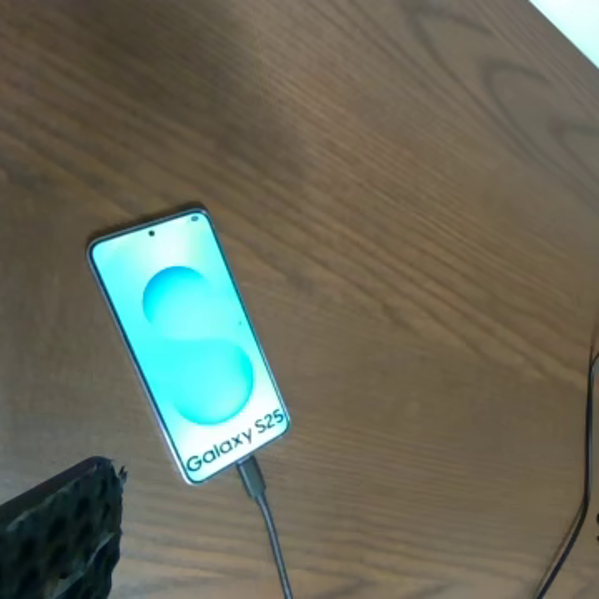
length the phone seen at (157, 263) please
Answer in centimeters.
14.4 cm
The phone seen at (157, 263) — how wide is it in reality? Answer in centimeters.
6.8 cm
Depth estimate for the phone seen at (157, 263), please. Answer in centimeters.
29.5 cm
